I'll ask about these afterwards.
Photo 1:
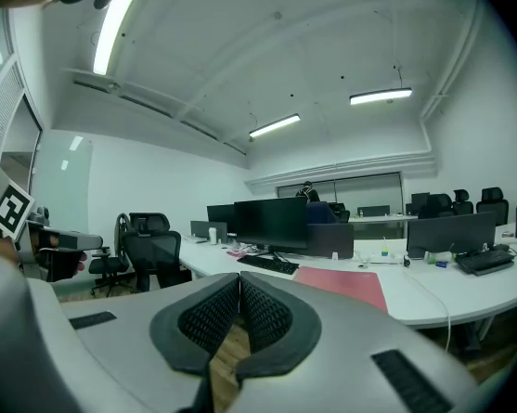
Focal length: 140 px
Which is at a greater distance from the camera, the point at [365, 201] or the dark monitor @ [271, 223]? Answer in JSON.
{"estimate": "point at [365, 201]"}
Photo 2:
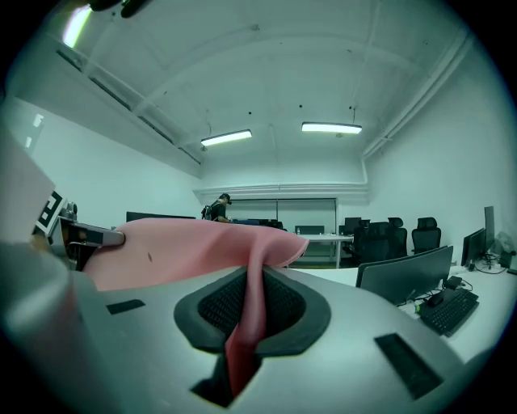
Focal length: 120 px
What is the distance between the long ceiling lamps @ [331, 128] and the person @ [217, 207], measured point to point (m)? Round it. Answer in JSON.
{"estimate_m": 2.7}
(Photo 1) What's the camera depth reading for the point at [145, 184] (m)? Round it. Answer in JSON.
{"estimate_m": 2.1}
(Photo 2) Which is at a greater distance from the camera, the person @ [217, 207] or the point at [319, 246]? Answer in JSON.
{"estimate": "point at [319, 246]"}
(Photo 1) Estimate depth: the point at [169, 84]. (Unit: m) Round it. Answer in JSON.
{"estimate_m": 1.8}
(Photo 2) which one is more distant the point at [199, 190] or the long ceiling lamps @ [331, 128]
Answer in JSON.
{"estimate": "point at [199, 190]"}
